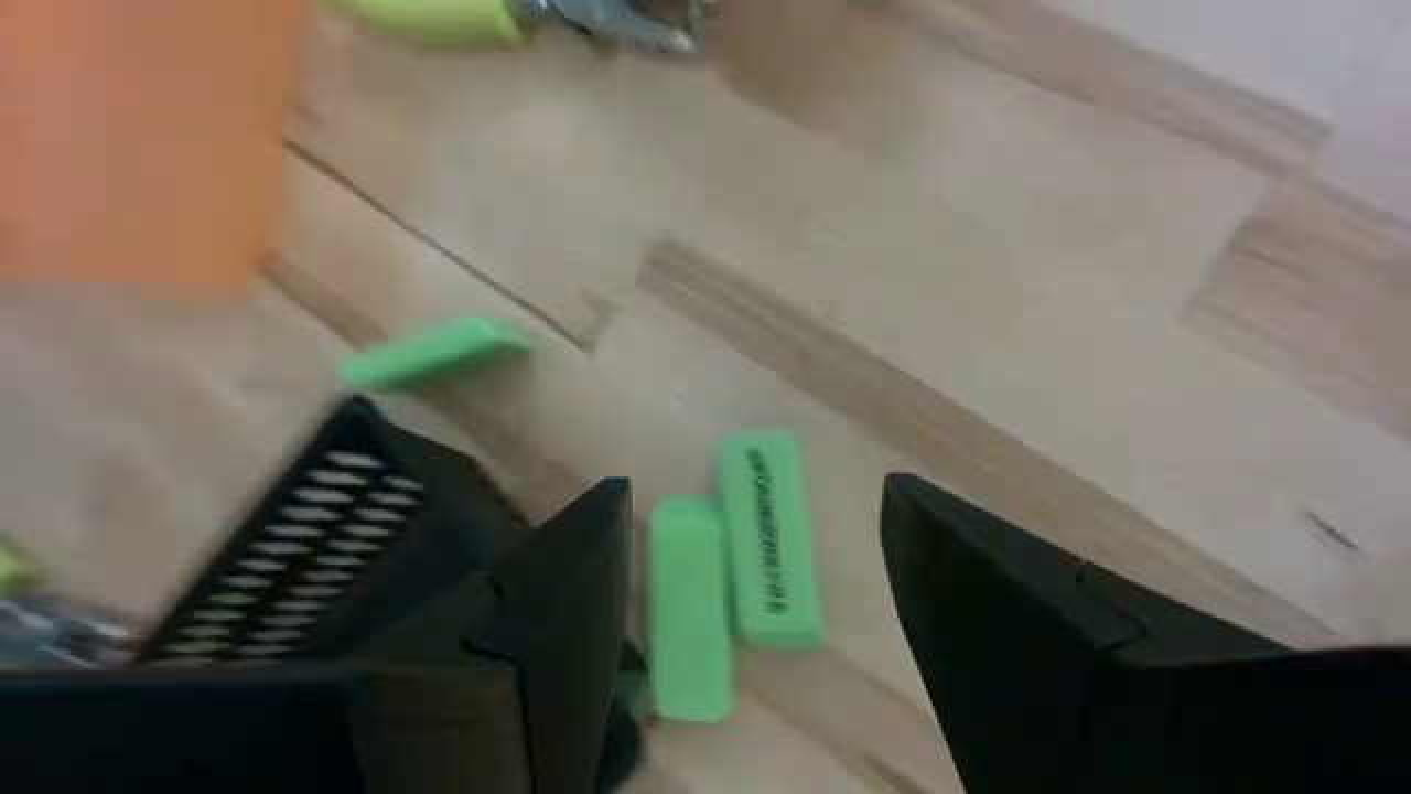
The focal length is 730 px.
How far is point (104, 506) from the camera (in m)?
0.273
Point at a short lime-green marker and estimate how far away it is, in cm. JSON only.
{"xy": [444, 351], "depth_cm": 20.8}
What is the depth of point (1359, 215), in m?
0.168
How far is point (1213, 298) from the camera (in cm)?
17.5
